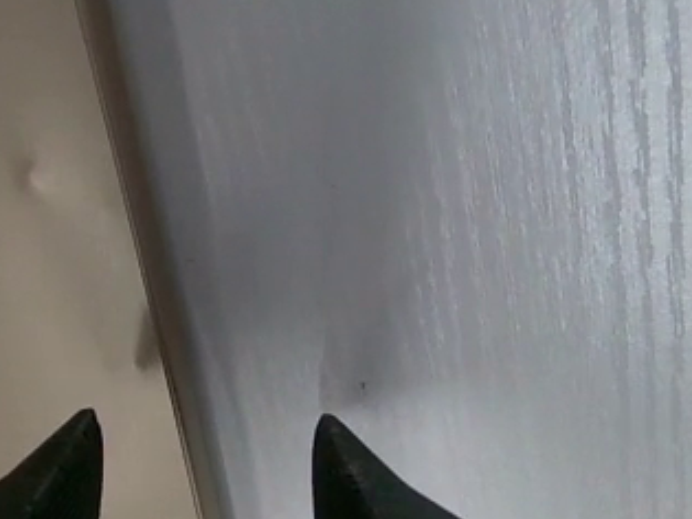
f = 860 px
The z-distance from the camera to the spot at pixel (567, 188) is 14 centimeters.
The spot at pixel (389, 137) lies at roughly 14 centimeters from the camera.
By my estimate, the spot at pixel (403, 289) is 15 centimeters from the camera.
Of the spot at pixel (249, 20) and the spot at pixel (418, 366), the more remote from the camera is the spot at pixel (418, 366).
In this image, the depth of the spot at pixel (381, 225) is roughly 14 centimeters.
